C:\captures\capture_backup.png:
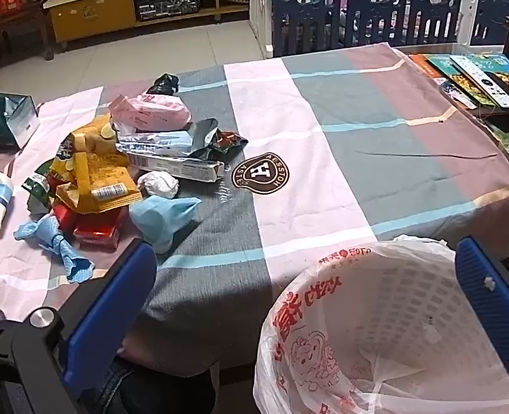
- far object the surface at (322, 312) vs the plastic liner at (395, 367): the plastic liner at (395, 367)
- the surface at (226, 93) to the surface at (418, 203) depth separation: 22.5 cm
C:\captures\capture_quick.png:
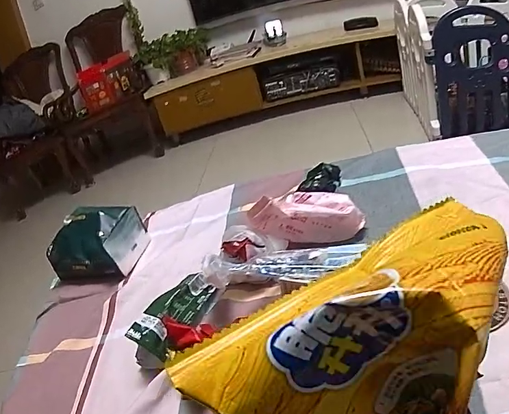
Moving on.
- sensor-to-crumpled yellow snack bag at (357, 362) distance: 9.2 cm
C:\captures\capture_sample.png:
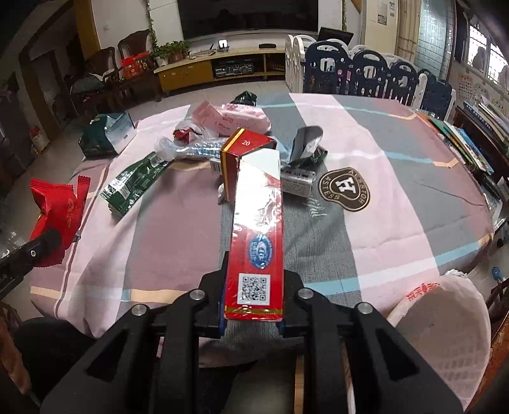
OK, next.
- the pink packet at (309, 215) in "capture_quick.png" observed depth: 48.0 cm
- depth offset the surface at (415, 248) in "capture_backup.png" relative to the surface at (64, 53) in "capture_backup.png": -177.0 cm
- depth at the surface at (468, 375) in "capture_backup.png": 36.0 cm
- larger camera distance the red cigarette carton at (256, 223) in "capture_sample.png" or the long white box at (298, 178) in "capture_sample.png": the long white box
